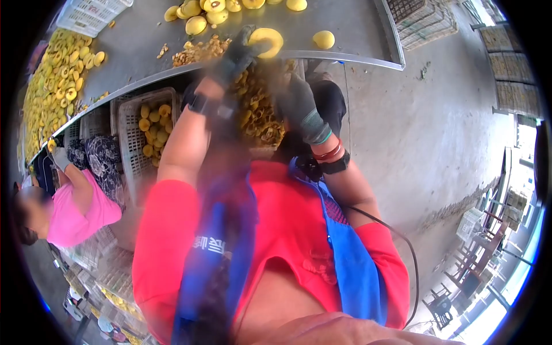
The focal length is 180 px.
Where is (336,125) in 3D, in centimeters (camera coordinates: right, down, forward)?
(15.5, -10.8, 44.9)

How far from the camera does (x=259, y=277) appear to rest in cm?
15.9

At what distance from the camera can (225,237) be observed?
19.2 cm

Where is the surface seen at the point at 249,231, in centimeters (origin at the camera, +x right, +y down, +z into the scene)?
(-3.6, 8.1, 20.4)

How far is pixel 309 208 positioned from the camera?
0.969 feet

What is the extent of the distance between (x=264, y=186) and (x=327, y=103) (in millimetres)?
251

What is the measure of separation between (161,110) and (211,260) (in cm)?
85.2

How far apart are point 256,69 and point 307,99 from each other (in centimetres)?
47.9

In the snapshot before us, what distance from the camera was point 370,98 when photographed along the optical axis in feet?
2.873

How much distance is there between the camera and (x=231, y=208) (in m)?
0.230

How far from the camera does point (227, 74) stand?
28.7 cm

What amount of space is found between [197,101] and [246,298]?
319mm

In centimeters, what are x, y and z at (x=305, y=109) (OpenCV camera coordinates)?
(4.6, -9.8, 29.4)

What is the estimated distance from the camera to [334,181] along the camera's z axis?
36.1cm

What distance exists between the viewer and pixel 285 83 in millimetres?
290

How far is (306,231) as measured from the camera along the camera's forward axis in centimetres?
25.0

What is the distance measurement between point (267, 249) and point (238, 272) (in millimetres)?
58
